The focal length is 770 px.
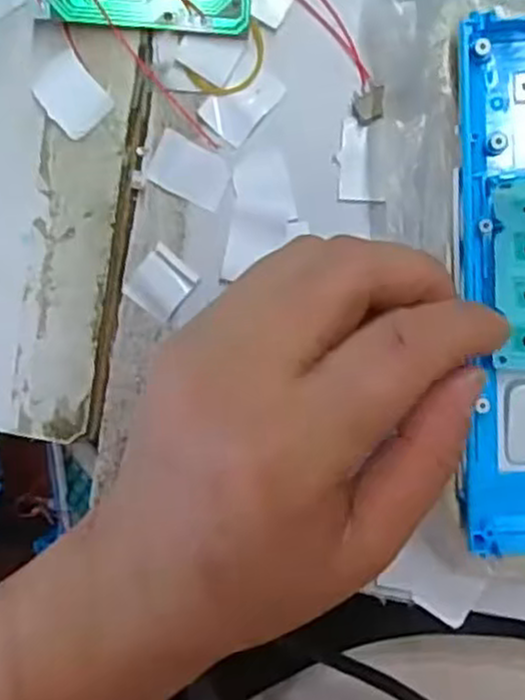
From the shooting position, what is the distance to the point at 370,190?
0.883 ft

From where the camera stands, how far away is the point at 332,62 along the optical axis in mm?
267

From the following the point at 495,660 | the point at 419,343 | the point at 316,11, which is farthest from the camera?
the point at 495,660

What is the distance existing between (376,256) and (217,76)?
0.115m

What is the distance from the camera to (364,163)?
26.9cm

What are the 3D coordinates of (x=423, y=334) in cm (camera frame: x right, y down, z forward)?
(3.9, -0.4, 18.6)

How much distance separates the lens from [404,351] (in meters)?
0.183

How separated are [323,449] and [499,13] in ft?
0.475

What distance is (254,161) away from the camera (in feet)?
0.909

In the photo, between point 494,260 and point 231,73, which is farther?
point 231,73

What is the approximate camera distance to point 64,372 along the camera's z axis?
28.9 cm

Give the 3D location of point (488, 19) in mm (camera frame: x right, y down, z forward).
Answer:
(68, -100, 221)

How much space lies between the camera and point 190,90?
10.80 inches

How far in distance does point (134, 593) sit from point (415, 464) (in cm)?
8.2

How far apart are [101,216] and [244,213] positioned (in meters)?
0.051

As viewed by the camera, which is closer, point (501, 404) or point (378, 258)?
point (378, 258)

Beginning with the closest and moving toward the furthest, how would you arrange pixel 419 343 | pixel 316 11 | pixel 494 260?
pixel 419 343
pixel 494 260
pixel 316 11

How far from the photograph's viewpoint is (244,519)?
0.608 feet

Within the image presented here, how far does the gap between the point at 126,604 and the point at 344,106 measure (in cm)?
17.4

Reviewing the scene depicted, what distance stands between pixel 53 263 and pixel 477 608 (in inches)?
7.83

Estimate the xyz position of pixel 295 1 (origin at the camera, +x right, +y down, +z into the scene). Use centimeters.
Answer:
(1.1, -12.4, 26.5)

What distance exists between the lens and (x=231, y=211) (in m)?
0.280

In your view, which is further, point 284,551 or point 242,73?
point 242,73
